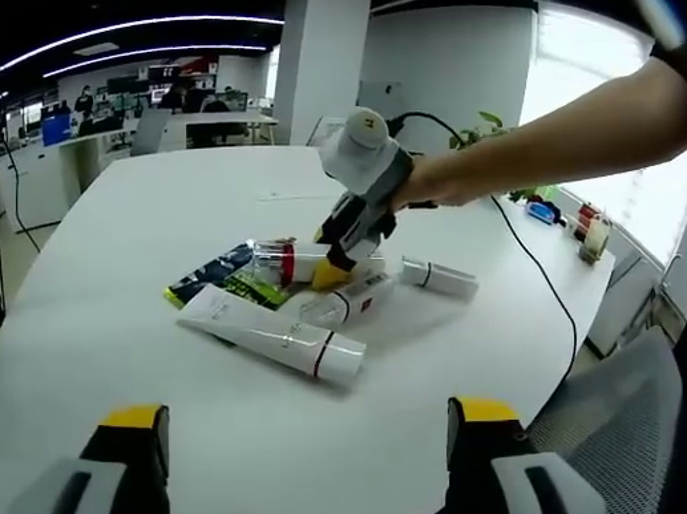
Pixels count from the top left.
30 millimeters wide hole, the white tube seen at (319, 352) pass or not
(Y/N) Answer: N
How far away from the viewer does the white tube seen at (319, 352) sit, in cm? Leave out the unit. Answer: 23.2
